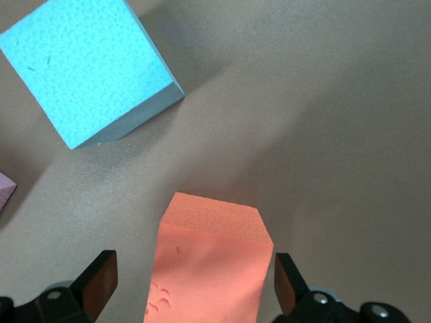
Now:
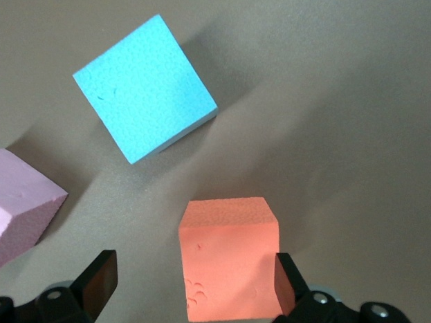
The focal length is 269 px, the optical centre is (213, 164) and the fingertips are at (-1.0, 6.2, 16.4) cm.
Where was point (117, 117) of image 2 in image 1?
[52, 93]
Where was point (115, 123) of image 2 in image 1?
[51, 100]
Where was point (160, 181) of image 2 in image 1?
[122, 171]
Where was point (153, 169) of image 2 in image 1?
[113, 157]
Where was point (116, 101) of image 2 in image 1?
[51, 72]
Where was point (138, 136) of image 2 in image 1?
[78, 116]
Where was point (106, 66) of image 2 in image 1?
[36, 29]
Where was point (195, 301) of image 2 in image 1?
[156, 309]
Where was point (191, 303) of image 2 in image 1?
[152, 309]
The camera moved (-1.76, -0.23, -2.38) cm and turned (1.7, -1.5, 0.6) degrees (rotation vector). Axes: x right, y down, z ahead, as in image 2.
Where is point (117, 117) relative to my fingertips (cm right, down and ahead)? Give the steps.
Match in image 1: (52, 93)
Lens distortion: small
Without the rotation = (52, 93) rotated by (-1.7, 1.5, -0.6) degrees = (62, 104)
Shift in x = 62 - 117 = -55 px
Pixels from centre = 62 - 213 = -151 px
Depth = (focal length · move right - pixels from centre · move ahead) / shift = (269 · (-1.76) - (-151) · (-2.38)) / (-55) = (-473.44 - 359.38) / (-55) = -832.82 / (-55) = 15.1 cm
Right of the camera = (x - centre x) · depth / focal length = (117 - 213) · 15.1 / 269 = -5.4 cm
Down from the camera = (y - centre y) · depth / focal length = (117 - 164) · 15.1 / 269 = -2.6 cm
From the fingertips = (right, down, depth) - fingertips = (-5.4, -2.6, 15.1) - (-1.0, 6.2, 16.4) = (-4.4, -8.8, -1.3) cm
Between the fingers? no
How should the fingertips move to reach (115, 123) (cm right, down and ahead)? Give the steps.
Match in image 1: (51, 100)
Lens distortion: small
Without the rotation = (51, 100) rotated by (-1.7, 1.5, -0.6) degrees = (61, 111)
Shift in x = 61 - 115 = -54 px
Pixels from centre = 61 - 213 = -152 px
Depth = (focal length · move right - pixels from centre · move ahead) / shift = (269 · (-1.76) - (-152) · (-2.38)) / (-54) = (-473.44 - 361.76) / (-54) = -835.2 / (-54) = 15.5 cm
Right of the camera = (x - centre x) · depth / focal length = (115 - 213) · 15.5 / 269 = -5.6 cm
Down from the camera = (y - centre y) · depth / focal length = (123 - 164) · 15.5 / 269 = -2.4 cm
From the fingertips = (right, down, depth) - fingertips = (-5.6, -2.4, 15.5) - (-1.0, 6.2, 16.4) = (-4.6, -8.6, -0.9) cm
Between the fingers? no
